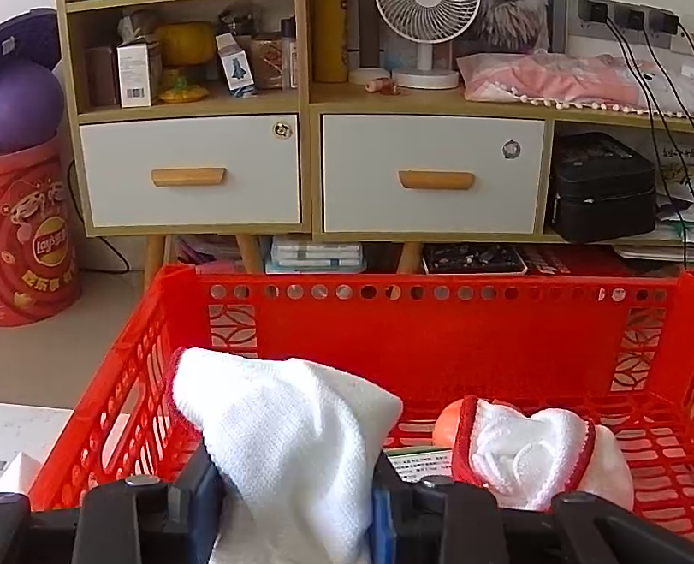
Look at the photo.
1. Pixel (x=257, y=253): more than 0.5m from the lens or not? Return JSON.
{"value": true}
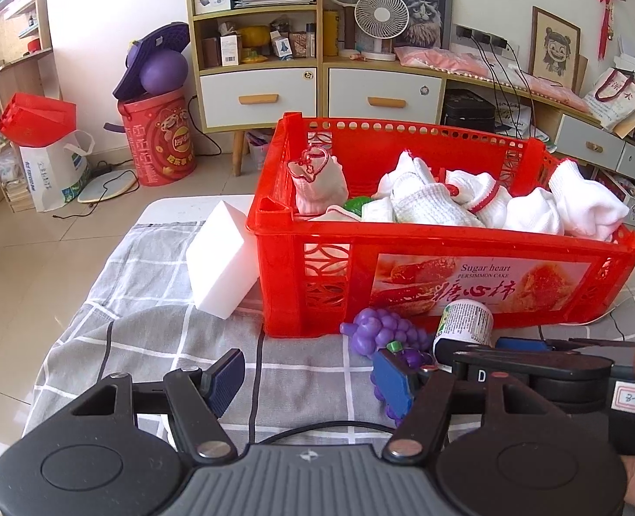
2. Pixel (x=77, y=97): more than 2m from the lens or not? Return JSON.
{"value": false}
